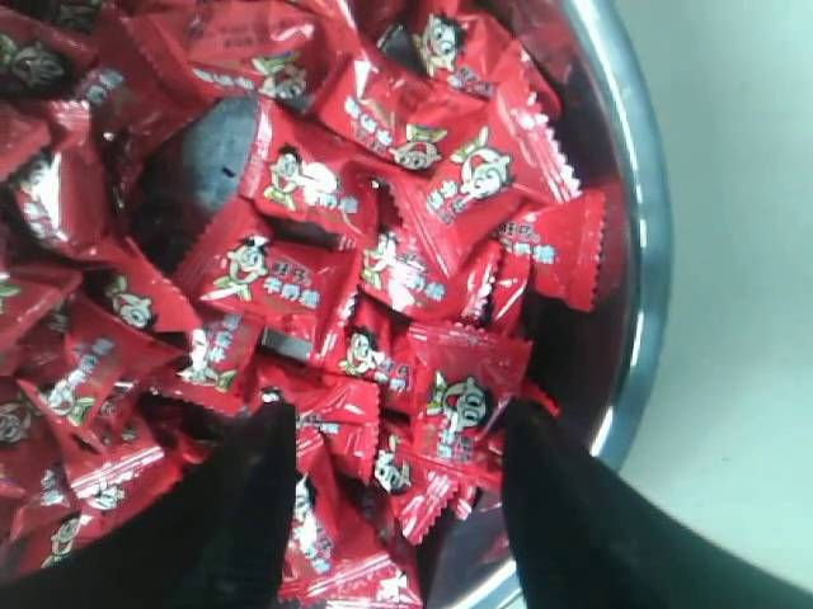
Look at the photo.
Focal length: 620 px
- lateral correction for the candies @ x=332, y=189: left
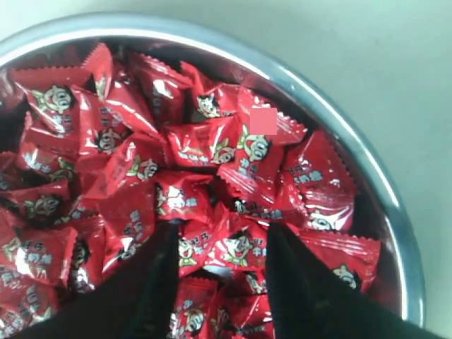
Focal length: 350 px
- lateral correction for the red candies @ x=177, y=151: left
